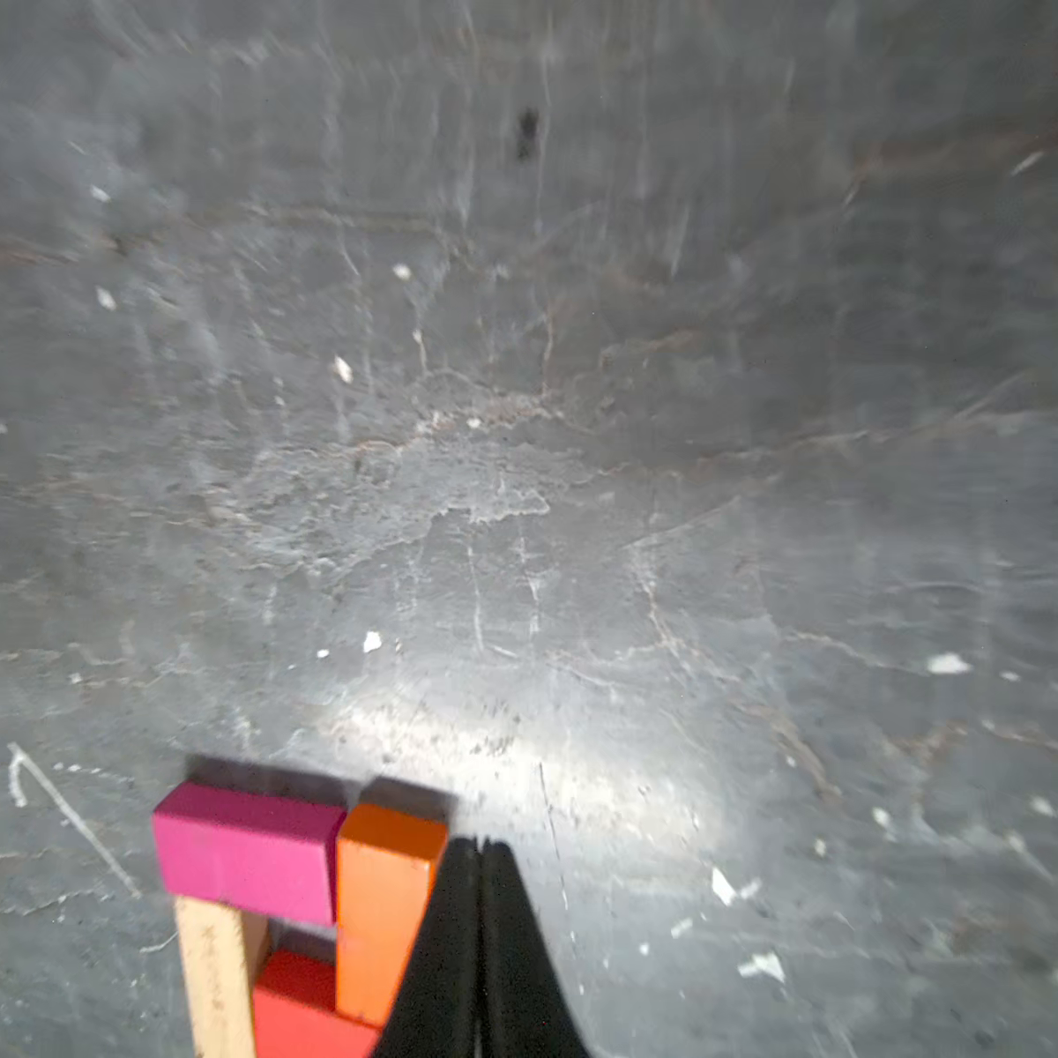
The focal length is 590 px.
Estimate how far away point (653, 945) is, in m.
0.17
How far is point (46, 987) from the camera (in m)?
0.24
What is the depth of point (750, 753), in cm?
14.6
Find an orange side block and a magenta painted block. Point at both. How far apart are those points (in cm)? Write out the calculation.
Orange side block: at (389, 843), depth ≈ 16.6 cm
Magenta painted block: at (242, 846), depth ≈ 17.4 cm
Offset across the image ≈ 4.5 cm
Depth offset = 17.4 - 16.6 = 0.8 cm
Straight-line distance = √(offset across the image² + depth offset²) = √(4.5² + 0.8²) = 4.6 cm
